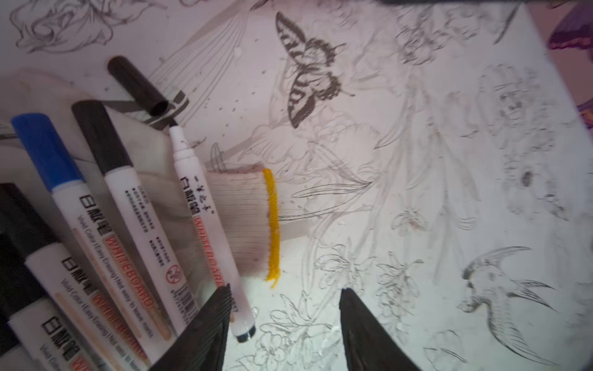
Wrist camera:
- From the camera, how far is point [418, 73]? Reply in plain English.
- Point [418, 73] appears at a camera distance of 21.1 centimetres.
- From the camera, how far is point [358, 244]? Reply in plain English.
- Point [358, 244] appears at a camera distance of 16.7 centimetres.
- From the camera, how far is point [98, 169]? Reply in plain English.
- Point [98, 169] appears at a camera distance of 11.1 centimetres.
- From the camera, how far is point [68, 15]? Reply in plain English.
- Point [68, 15] appears at a camera distance of 12.6 centimetres.
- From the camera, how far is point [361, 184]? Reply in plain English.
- Point [361, 184] appears at a camera distance of 17.5 centimetres.
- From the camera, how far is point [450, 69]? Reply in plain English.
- Point [450, 69] appears at a camera distance of 22.7 centimetres.
